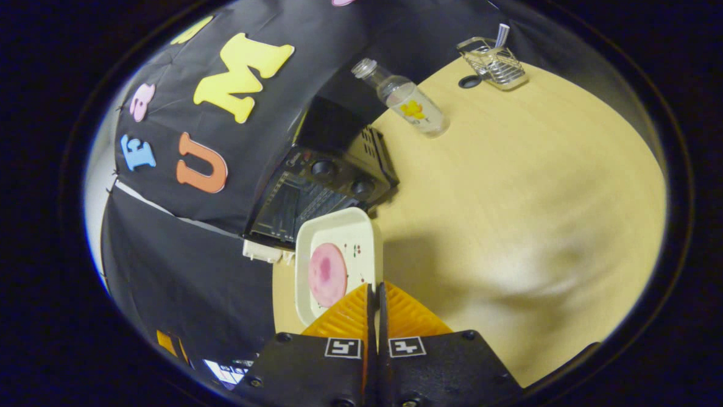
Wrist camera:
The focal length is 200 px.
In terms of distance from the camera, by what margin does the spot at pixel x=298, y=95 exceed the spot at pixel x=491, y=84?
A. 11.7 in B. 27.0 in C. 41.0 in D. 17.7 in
A
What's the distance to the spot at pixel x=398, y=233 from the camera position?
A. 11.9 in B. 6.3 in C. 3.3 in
A
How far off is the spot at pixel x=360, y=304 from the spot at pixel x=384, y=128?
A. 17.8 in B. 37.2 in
A
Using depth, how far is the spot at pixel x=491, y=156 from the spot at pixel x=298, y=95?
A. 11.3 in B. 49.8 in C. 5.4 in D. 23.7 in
D
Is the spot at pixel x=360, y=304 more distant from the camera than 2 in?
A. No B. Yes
B
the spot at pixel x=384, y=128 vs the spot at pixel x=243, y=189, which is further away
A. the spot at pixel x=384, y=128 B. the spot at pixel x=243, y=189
B
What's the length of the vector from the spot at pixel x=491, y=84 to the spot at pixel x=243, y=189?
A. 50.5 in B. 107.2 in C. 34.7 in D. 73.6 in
C
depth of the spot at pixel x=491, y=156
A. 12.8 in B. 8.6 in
B
